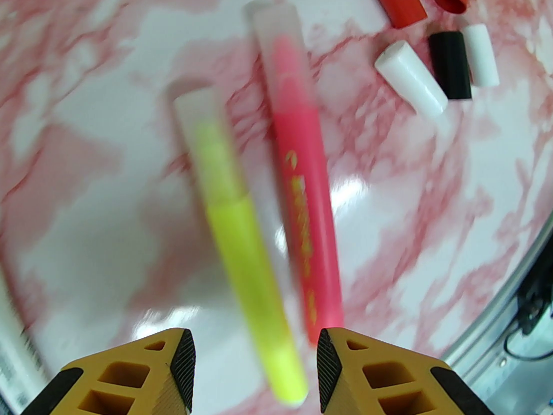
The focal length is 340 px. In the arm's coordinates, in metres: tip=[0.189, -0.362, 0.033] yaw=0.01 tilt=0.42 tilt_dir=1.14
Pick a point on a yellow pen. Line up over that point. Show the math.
Yellow pen: pixel (244, 249)
Where the gripper would land: (221, 292)
Gap right in the image ≈ 0.006 m
Gap up in the image ≈ 0.021 m
Image right, in the arm's axes = (cos(yaw), sin(yaw)) = (cos(0.01), sin(0.01)) = (1.000, 0.010)
Image up, in the arm's axes = (-sin(yaw), cos(yaw)) = (-0.010, 1.000)
Move = gap right · image right + gap up · image up = 0.006 · (1.000, 0.010) + 0.021 · (-0.010, 1.000) = (0.006, 0.021) m
Target = tip + move = (0.189, -0.362) + (0.006, 0.021) = (0.195, -0.341) m
Length of the move = √(0.006² + 0.021²) = 0.022 m
Lined up before moving (within 0.02 m)? 0.022 ≥ 0.02, so no
